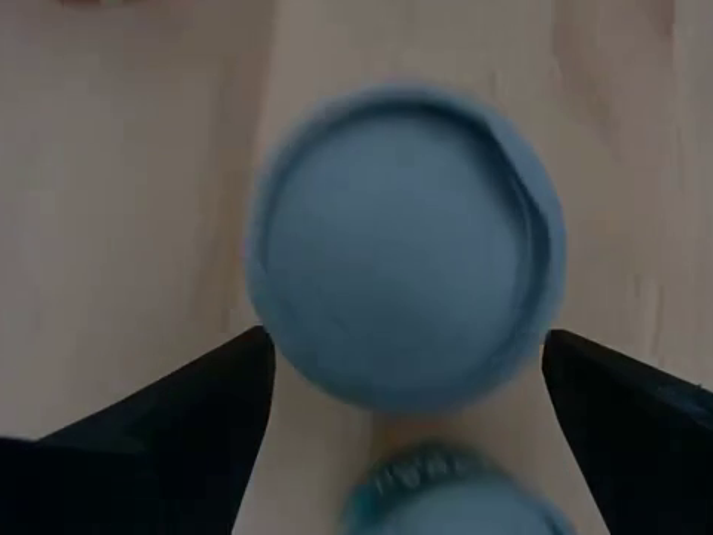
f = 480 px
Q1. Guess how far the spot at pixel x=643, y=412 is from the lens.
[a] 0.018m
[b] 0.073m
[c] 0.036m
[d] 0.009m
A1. [b] 0.073m

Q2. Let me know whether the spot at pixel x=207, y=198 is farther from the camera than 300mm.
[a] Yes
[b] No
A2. [b] No

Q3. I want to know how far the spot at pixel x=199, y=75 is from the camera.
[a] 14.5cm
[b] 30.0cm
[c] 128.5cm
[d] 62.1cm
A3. [a] 14.5cm

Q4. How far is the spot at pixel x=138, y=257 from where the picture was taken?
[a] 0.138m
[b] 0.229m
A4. [a] 0.138m

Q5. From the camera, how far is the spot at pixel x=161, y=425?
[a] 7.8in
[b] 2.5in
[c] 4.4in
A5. [b] 2.5in

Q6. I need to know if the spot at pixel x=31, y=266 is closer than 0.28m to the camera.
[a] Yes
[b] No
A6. [a] Yes

